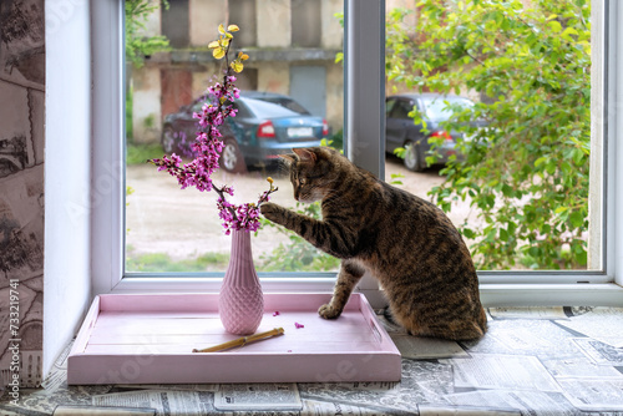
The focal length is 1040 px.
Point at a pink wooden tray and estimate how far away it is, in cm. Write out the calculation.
Position in the image: (197, 324)
Opposite edges: (75, 341), (396, 349)
Apparent size = sqrt((396 - 75)^2 + (349 - 341)^2) = 321 px
Actual size ≈ 49.7 cm
Depth = focal length * actual size / apparent size = 1040 * 49.7 / 321 = 161.0 cm
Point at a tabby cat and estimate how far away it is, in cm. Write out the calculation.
Position in the image: (385, 244)
Opposite edges: (283, 157), (485, 329)
Apparent size = sqrt((485 - 283)^2 + (329 - 157)^2) = 265 px
Actual size ≈ 43.6 cm
Depth = focal length * actual size / apparent size = 1040 * 43.6 / 265 = 171.1 cm
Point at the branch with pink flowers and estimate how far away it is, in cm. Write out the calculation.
Position in the image: (213, 145)
Opposite edges: (218, 28), (226, 232)
Apparent size = sqrt((226 - 218)^2 + (232 - 28)^2) = 204 px
Actual size ≈ 31.9 cm
Depth = focal length * actual size / apparent size = 1040 * 31.9 / 204 = 162.6 cm
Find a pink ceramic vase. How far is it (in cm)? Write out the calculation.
Position in the image: (241, 289)
Opposite edges: (241, 231), (241, 334)
Apparent size = 334 - 231 = 103 px
Actual size ≈ 16.3 cm
Depth = focal length * actual size / apparent size = 1040 * 16.3 / 103 = 164.6 cm
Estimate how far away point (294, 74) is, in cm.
185.8
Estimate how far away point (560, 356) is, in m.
1.63
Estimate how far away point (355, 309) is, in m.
1.81
